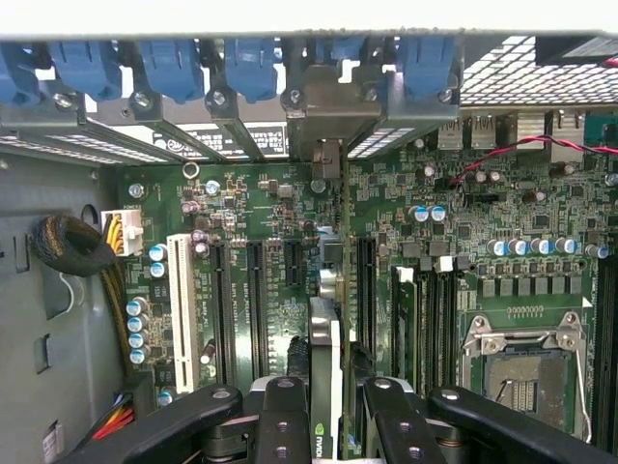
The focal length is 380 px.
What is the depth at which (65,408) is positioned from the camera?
0.169 meters

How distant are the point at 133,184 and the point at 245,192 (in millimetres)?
62

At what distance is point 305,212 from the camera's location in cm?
21.4

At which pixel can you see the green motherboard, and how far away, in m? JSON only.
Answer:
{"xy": [261, 232], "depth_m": 0.214}

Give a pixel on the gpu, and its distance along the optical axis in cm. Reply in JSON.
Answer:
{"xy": [332, 339], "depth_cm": 13.3}

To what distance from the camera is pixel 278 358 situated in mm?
220

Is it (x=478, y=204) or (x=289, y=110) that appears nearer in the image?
(x=289, y=110)

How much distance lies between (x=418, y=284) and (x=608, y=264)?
11.5 cm

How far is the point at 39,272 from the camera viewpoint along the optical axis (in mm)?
154

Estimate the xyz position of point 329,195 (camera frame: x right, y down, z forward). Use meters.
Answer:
(0.012, -0.023, 0.213)

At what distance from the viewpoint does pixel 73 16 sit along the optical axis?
0.061 m

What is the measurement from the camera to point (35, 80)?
0.094 m

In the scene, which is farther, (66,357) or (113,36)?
(66,357)

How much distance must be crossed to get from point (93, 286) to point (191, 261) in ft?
0.166

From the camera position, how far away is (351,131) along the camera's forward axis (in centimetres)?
12.4

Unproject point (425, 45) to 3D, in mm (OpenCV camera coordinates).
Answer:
(27, -44, 87)

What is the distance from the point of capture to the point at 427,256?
0.670 feet

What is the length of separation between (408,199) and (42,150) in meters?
0.174
